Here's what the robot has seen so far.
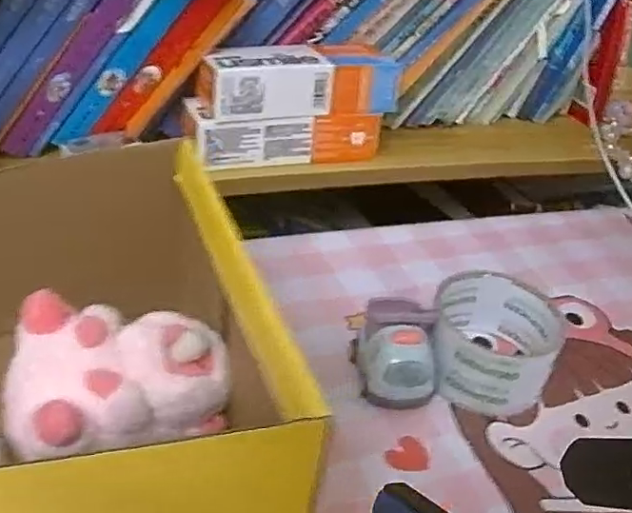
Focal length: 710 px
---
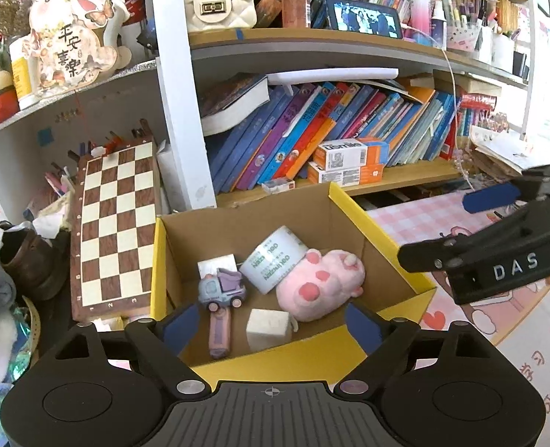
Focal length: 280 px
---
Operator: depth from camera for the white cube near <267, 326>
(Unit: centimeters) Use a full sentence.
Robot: Measured from the camera, the white cube near <267, 326> is 26.4cm away.
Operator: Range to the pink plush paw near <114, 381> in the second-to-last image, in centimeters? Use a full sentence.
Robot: The pink plush paw near <114, 381> in the second-to-last image has a depth from the camera of 29.3cm.
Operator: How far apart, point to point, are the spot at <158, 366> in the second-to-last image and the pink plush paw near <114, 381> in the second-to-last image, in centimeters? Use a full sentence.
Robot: The real-world distance between the spot at <158, 366> in the second-to-last image and the pink plush paw near <114, 381> in the second-to-last image is approximately 2.0cm.
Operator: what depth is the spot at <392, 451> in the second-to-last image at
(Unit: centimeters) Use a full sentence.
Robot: The estimated depth of the spot at <392, 451> in the second-to-last image from the camera is 36.4cm.
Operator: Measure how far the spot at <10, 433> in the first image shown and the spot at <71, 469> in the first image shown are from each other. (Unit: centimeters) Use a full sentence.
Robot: Measured point to point, the spot at <10, 433> in the first image shown and the spot at <71, 469> in the first image shown are 11.5cm apart.
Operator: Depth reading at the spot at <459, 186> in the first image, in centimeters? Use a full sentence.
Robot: From where the picture was taken, the spot at <459, 186> in the first image is about 78.2cm away.
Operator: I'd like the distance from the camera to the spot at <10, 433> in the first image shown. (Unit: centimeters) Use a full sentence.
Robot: From the look of it, the spot at <10, 433> in the first image shown is 28.6cm from the camera.
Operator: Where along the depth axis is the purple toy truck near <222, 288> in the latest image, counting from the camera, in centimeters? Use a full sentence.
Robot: From where the picture was taken, the purple toy truck near <222, 288> in the latest image is about 32.4cm away.
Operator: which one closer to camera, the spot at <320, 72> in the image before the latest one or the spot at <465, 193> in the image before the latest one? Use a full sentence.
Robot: Out of the spot at <320, 72> in the image before the latest one and the spot at <465, 193> in the image before the latest one, closest to the camera is the spot at <320, 72> in the image before the latest one.
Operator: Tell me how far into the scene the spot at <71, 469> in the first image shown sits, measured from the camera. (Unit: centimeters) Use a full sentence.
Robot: The spot at <71, 469> in the first image shown lies at roughly 19.2cm from the camera.
